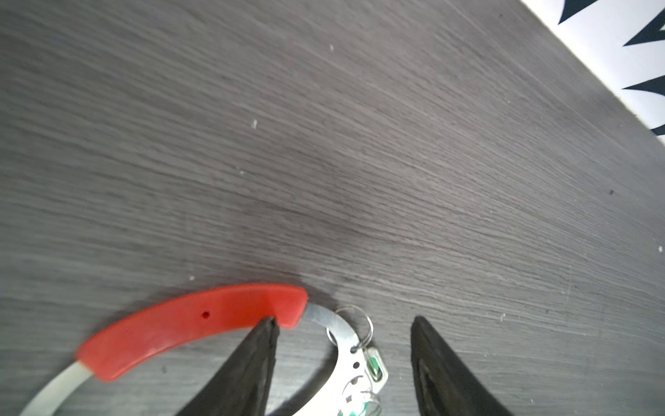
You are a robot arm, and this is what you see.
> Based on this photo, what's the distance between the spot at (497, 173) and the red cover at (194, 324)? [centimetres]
My estimate is 19.8 cm.
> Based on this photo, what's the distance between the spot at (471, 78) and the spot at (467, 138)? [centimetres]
My estimate is 3.9 cm.
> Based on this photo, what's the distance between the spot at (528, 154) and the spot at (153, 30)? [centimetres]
My estimate is 24.0 cm.
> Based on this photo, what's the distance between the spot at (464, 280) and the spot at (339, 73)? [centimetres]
My estimate is 14.4 cm.
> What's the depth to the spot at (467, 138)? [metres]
I'd say 0.157 m.
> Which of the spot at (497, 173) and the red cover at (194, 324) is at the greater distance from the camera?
Looks like the spot at (497, 173).
